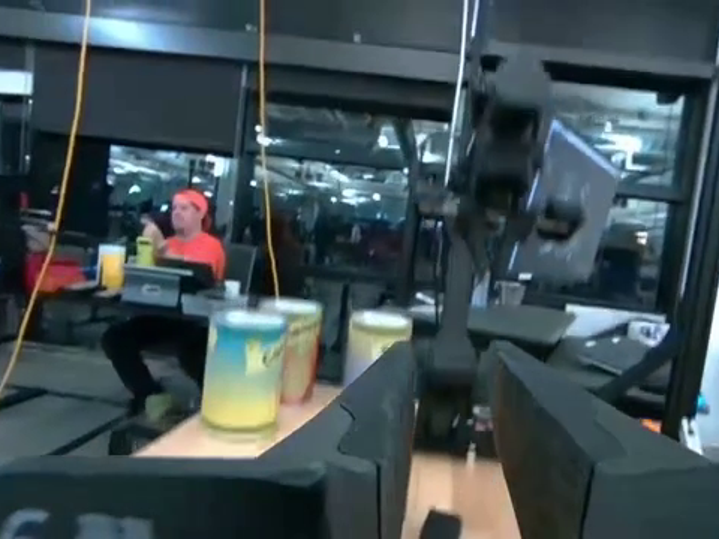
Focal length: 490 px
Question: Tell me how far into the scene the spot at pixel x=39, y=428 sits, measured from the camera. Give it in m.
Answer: 2.50

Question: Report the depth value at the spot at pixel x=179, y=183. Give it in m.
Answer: 3.61

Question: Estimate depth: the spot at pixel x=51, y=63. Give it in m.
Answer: 3.35

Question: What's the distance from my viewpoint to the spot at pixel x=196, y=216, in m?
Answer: 2.83

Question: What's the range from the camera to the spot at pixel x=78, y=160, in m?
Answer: 3.59

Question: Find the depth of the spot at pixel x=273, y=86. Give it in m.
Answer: 3.38

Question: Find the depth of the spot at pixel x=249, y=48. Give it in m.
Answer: 3.29

